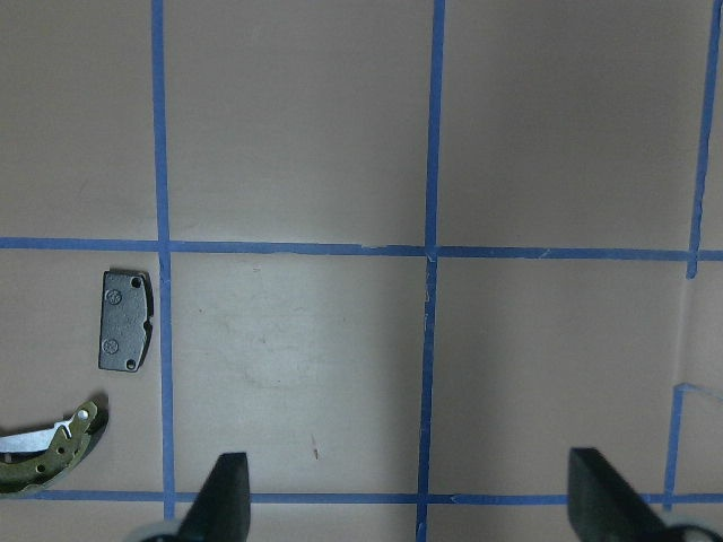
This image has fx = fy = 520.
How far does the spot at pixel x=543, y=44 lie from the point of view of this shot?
453 mm
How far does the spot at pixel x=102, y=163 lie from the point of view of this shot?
458 mm
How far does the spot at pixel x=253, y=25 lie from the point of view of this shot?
446 mm
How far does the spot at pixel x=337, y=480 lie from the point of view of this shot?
500 mm
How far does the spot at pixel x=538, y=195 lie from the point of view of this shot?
470 mm
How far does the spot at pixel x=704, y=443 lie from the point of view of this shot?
504 mm
